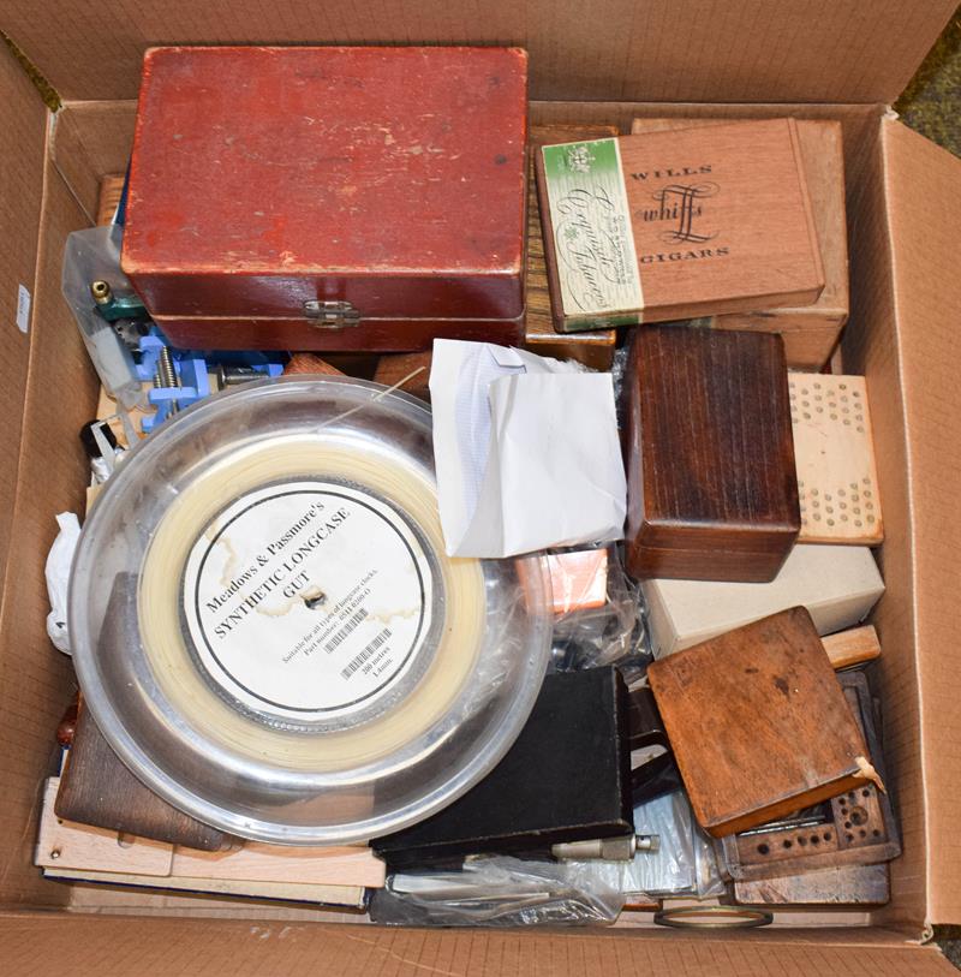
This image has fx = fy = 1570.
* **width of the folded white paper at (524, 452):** 9.9 centimetres
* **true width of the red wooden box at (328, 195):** 19.3 centimetres
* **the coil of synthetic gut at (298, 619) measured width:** 23.3 centimetres
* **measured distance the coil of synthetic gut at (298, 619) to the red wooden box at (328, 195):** 20.9 centimetres
